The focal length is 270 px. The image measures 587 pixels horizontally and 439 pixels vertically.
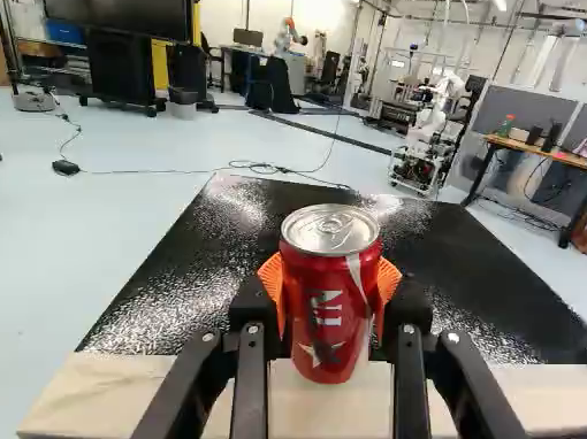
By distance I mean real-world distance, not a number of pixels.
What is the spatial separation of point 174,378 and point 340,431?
0.381ft

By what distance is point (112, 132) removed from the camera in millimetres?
3142

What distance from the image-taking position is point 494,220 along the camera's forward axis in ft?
8.032

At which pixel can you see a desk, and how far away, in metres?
(553,153), 2.142 metres

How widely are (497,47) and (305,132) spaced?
5.342 metres

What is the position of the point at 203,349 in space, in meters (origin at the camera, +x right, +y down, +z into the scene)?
(-0.037, 0.055, 0.124)

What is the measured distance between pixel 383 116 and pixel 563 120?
3.870 m

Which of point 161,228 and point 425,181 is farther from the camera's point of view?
point 425,181

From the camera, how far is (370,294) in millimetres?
154

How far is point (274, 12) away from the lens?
21.805ft

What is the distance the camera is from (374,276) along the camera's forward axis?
0.492 feet

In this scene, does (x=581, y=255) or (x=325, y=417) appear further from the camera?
(x=581, y=255)

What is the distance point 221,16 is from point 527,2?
22.245 feet

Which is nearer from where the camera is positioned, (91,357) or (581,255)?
(91,357)

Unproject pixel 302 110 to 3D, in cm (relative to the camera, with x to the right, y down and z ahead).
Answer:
(22.2, -250.3, 636.6)

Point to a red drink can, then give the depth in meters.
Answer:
[325, 324], 0.159 meters

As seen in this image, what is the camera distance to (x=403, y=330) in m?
0.121

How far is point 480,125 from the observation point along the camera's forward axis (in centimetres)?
273.0

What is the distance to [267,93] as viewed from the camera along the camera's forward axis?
546.2 cm
